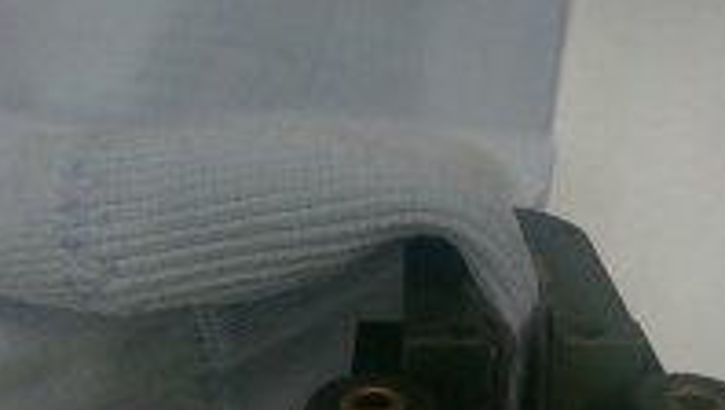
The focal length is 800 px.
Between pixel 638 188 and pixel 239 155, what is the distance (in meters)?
0.112

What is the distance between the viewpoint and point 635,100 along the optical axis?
0.620ft

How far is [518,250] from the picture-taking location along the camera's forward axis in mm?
96

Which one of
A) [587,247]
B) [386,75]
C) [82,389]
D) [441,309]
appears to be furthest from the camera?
[386,75]

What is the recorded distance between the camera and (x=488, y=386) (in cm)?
8.1

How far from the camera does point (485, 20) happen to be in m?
0.196

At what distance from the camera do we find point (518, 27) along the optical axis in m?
0.196

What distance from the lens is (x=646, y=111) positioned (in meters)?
0.188

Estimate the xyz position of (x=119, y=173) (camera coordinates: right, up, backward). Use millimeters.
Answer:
(-33, 4, -110)

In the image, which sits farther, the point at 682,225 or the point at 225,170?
the point at 682,225

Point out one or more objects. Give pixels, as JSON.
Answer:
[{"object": "ribbed band", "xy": [188, 214]}]

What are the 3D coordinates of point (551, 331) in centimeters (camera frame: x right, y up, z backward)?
(2.0, -1.4, -8.4)

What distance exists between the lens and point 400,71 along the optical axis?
19.1 centimetres

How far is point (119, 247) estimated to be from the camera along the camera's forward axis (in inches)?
4.24

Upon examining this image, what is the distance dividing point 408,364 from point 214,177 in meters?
0.038

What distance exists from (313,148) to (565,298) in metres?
0.037

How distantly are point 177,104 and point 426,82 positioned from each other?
59 millimetres

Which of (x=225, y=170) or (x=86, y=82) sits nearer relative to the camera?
(x=225, y=170)
